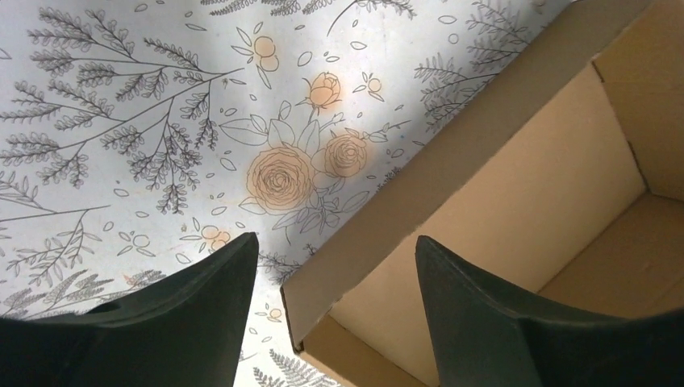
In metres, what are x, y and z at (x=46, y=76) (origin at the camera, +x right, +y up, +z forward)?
(-0.136, 0.055, 0.157)

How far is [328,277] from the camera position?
0.618 ft

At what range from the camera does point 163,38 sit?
164 mm

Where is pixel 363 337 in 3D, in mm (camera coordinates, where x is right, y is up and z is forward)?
(15, -105, 258)

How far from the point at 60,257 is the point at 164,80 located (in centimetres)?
11.1

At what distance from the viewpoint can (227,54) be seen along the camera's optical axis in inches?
6.85

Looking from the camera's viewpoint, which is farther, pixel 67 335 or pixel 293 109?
pixel 293 109

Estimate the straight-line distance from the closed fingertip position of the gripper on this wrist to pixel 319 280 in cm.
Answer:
5.2

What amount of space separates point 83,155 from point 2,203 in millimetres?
45

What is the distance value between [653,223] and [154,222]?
0.361m

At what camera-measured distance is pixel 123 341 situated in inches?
2.29

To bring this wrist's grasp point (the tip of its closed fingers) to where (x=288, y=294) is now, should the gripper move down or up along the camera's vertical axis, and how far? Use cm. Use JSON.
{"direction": "down", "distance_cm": 3.9}

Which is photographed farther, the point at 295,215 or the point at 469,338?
the point at 295,215

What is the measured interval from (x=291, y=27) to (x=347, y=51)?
32 mm

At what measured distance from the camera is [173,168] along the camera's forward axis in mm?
185

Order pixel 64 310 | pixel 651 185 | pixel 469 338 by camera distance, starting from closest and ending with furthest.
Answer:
pixel 469 338 → pixel 64 310 → pixel 651 185

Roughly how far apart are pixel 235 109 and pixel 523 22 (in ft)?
0.599

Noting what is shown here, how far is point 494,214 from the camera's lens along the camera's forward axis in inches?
10.07

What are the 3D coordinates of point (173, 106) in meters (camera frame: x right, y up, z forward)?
(-0.086, 0.046, 0.175)

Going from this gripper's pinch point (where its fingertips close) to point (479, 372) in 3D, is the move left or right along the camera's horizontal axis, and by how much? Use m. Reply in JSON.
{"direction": "right", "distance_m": 0.035}

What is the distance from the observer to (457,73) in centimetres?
21.2

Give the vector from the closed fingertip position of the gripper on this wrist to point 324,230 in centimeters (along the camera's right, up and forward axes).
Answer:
(-1.0, -0.2, 7.2)

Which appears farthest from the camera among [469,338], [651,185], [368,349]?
[651,185]

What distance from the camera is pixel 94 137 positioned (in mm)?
170

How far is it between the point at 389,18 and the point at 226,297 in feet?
0.543

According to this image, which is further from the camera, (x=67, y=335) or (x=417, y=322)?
(x=417, y=322)

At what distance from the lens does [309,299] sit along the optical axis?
0.608 ft
